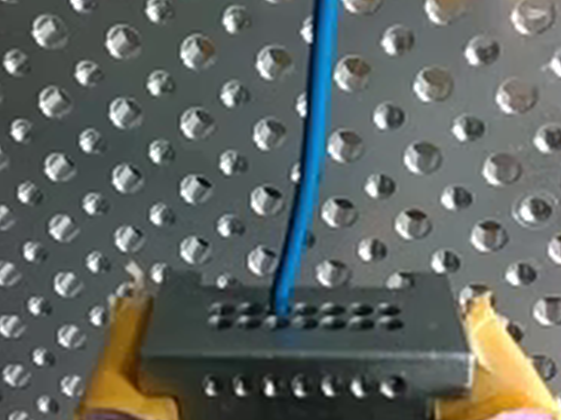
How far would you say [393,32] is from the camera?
0.733 feet

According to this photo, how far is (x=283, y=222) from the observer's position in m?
0.254

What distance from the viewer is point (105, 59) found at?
241mm

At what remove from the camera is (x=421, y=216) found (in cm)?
24.8

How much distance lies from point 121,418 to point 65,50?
149 millimetres

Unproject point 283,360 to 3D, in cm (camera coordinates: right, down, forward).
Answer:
(0.0, 1.8, 11.4)

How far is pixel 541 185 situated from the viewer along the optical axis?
233mm

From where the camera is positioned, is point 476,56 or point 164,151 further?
point 164,151

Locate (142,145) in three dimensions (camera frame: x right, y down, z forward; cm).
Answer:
(-3.8, -1.8, 25.2)

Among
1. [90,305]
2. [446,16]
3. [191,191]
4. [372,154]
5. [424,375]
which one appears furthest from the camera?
[90,305]

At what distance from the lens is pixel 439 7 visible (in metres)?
0.217

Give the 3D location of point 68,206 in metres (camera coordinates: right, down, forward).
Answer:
(-0.061, -0.001, 0.267)

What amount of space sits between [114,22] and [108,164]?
0.041 metres

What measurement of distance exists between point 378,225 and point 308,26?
5.8 cm

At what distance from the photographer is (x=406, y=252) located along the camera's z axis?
0.823 feet

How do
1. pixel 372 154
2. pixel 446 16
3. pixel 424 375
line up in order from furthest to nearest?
pixel 372 154 → pixel 446 16 → pixel 424 375

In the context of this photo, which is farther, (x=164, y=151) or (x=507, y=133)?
(x=164, y=151)

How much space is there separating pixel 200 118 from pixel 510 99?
8.1 cm

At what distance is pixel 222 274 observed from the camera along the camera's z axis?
0.267m

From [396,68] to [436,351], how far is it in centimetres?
12.5

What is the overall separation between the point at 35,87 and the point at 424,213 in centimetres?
11.0

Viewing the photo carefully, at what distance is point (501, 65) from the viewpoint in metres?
0.220

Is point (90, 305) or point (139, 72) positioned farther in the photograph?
point (90, 305)
